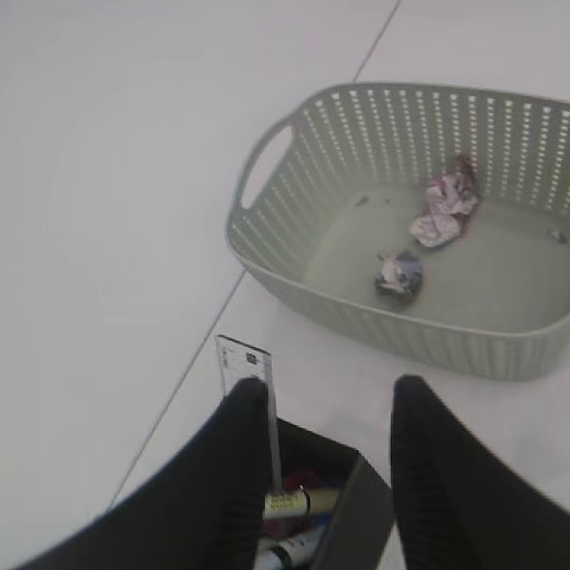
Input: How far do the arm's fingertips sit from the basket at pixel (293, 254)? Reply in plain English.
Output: Something like 29.6cm.
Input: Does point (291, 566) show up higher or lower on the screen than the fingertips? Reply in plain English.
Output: Point (291, 566) is lower in the picture.
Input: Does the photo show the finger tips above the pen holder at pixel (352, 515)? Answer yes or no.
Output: Yes.
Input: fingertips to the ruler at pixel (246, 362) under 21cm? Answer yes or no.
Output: yes
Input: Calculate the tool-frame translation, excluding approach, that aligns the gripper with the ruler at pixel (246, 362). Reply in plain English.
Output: Move 3.3cm left and 5.4cm down.
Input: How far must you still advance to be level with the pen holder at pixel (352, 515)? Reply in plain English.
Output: Looks like 9.4cm.
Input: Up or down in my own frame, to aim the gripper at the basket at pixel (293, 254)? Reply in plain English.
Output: It's down in the gripper's frame.
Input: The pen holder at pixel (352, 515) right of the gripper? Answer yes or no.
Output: yes
